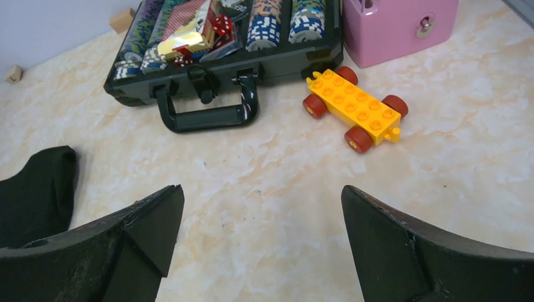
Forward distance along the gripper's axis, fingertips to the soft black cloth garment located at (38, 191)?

0.117m

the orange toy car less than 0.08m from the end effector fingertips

no

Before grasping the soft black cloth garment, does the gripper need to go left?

yes

